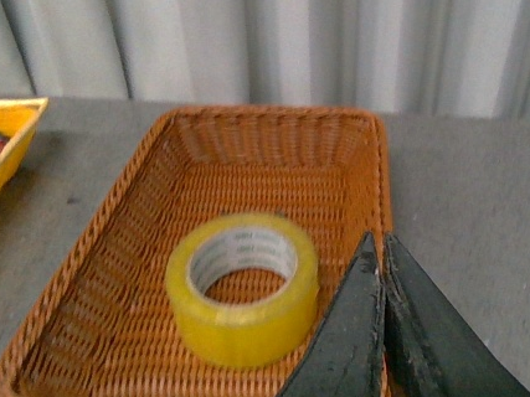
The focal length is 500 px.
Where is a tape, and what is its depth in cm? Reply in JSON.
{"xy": [240, 336], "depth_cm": 32.6}
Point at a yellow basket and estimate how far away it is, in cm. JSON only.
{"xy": [10, 117], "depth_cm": 57.9}
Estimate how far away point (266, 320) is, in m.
0.327
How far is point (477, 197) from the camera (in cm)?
53.3
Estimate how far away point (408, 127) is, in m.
0.661
